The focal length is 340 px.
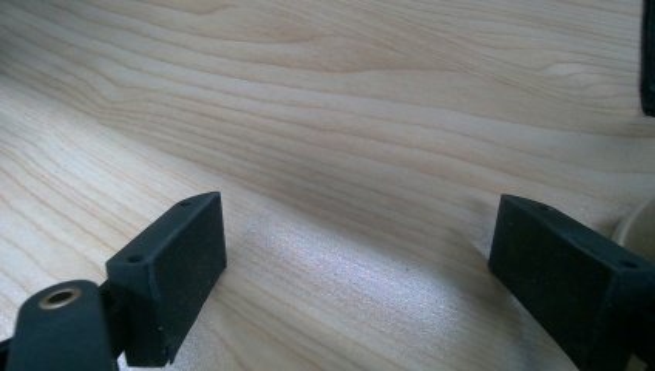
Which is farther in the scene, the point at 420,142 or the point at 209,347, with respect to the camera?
the point at 420,142

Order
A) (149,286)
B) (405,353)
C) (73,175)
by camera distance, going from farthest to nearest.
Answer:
(73,175), (405,353), (149,286)

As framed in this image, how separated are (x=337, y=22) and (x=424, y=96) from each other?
0.06m

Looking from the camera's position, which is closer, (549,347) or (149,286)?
(149,286)

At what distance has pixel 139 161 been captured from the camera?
0.407 ft

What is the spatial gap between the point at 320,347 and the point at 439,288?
39 millimetres

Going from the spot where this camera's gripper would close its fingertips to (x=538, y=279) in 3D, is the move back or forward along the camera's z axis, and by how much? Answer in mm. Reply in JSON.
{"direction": "back", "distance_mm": 40}

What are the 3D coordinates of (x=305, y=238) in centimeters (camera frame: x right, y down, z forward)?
(-0.7, 1.7, 10.9)

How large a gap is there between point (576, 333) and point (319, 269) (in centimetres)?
6.5

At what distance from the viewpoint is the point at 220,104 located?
0.452 ft

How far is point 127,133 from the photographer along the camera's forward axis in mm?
131

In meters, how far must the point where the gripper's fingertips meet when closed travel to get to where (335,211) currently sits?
0.006

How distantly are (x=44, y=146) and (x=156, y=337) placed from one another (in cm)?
11.0

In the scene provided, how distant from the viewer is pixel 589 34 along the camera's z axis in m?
0.16

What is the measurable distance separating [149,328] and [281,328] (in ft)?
0.14

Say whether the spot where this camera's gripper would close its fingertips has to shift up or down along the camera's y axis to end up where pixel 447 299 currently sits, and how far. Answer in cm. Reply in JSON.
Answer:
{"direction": "down", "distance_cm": 2.7}

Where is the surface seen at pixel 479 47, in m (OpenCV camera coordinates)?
(0.071, -0.064, 0.155)

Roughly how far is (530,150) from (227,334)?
12.3 centimetres

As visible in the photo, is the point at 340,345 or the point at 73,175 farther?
the point at 73,175

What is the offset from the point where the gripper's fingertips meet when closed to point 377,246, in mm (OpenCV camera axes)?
(7, 13, -4)

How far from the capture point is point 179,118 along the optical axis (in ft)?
0.44

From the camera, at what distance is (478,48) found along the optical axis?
155 mm

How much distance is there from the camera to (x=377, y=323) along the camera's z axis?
9.7cm

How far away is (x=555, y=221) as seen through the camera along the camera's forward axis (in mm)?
71

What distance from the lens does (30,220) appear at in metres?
0.11

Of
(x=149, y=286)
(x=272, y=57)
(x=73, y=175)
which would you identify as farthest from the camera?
(x=272, y=57)

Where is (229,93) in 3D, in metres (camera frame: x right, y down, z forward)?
(-0.041, -0.039, 0.141)
